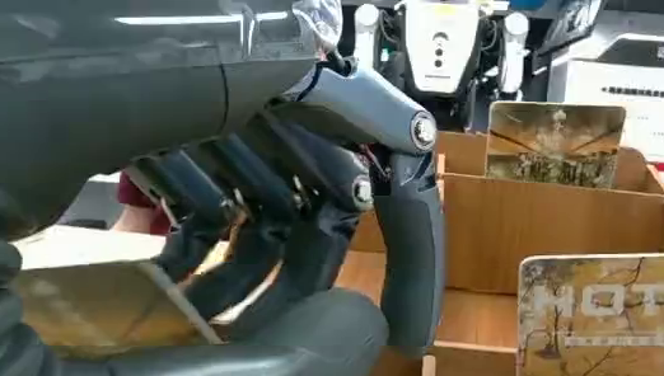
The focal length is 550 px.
### Which is the more faraway one, the spot at pixel (556, 285) or the spot at pixel (504, 123)? Format: JSON
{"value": "spot at pixel (504, 123)"}

### From the camera's point of view, which is nearer: the spot at pixel (515, 191) or the spot at pixel (482, 4)? Format: JSON
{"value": "spot at pixel (515, 191)"}

### Find the depth of the spot at pixel (581, 192). In millimeters, please. Format: JSON
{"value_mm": 183}

### How far off is the spot at pixel (553, 224) from whoever took this picture? In millimeters, please. Format: JSON
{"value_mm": 189}

